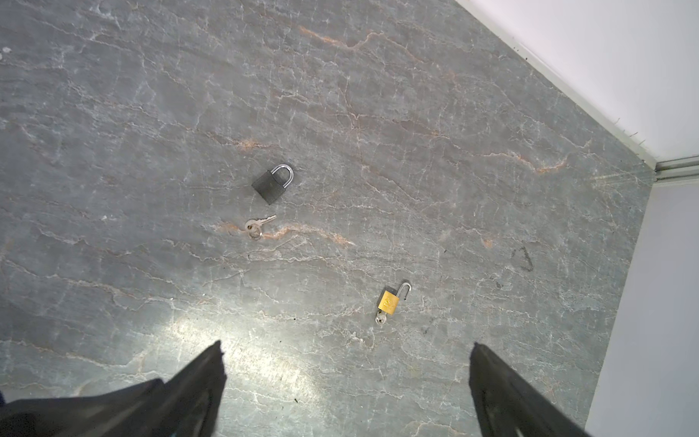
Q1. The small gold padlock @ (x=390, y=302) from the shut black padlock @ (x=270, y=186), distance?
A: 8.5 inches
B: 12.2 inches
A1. A

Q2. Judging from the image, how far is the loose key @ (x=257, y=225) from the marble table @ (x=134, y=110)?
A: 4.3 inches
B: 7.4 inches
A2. B

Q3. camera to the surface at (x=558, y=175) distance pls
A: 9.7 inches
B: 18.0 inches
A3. B

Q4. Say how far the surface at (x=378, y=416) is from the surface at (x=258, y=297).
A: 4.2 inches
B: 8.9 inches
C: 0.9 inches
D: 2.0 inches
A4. B

